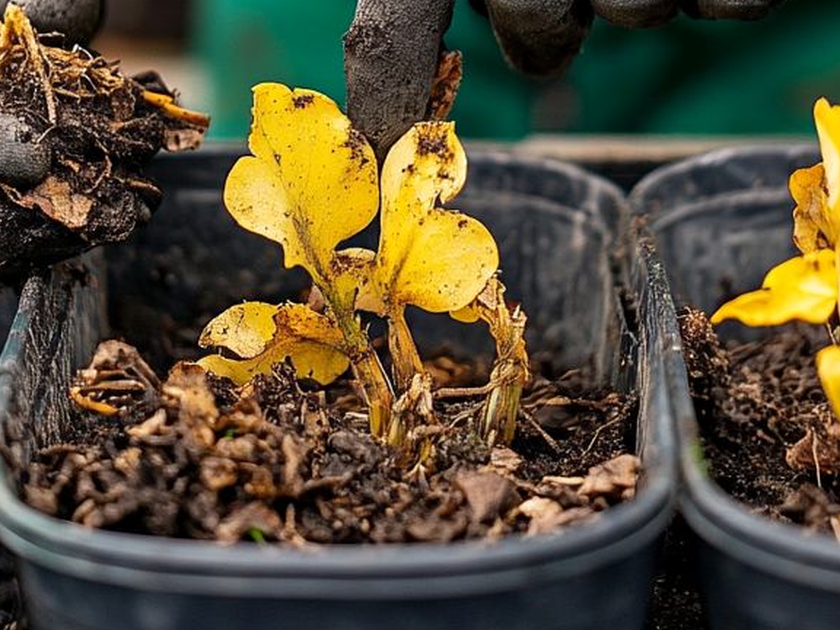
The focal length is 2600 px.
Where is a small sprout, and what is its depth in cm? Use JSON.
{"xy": [353, 282], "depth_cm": 63.9}
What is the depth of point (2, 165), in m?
0.665
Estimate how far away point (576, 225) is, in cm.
72.9
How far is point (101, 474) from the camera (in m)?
0.586
